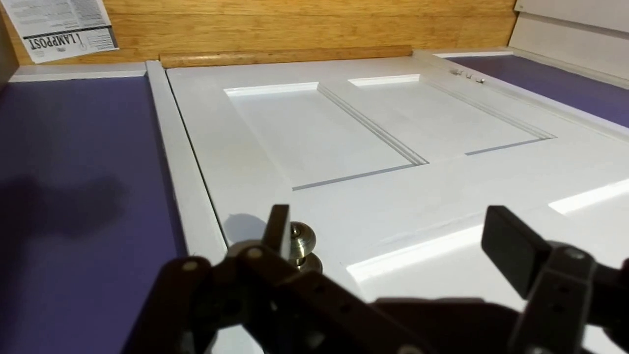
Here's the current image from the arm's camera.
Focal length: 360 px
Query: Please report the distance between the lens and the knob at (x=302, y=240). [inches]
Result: Around 15.8 inches
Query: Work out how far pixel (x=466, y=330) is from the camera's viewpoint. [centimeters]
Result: Around 8.6 centimeters
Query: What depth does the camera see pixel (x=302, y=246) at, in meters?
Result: Around 0.400 meters
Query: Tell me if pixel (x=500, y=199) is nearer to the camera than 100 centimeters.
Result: Yes
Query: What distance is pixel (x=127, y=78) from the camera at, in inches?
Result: Around 39.0 inches
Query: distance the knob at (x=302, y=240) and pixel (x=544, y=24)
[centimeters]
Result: Around 158.9 centimeters
